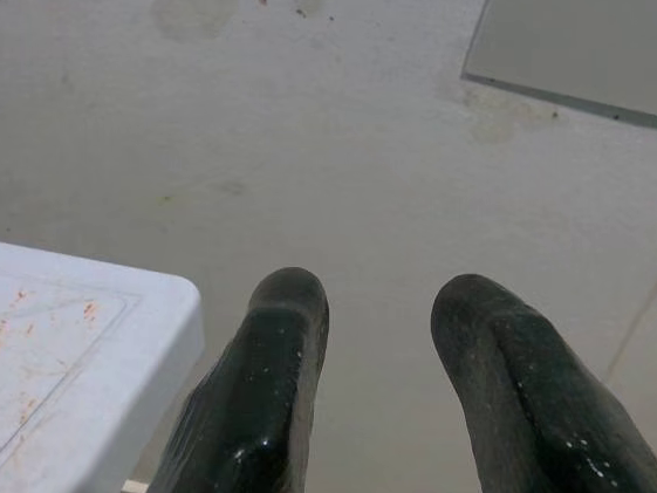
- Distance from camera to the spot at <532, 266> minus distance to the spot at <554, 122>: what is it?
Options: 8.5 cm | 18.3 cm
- 8.5 cm
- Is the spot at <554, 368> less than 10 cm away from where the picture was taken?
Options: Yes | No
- Yes
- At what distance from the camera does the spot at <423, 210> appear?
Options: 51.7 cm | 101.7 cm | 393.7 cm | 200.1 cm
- 51.7 cm
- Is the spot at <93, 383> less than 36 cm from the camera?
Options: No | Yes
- Yes
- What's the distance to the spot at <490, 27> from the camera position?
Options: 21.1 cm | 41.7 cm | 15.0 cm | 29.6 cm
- 41.7 cm
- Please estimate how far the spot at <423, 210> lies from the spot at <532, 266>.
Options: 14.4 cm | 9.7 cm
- 14.4 cm
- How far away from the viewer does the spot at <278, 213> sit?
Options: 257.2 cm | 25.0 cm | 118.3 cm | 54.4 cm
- 54.4 cm
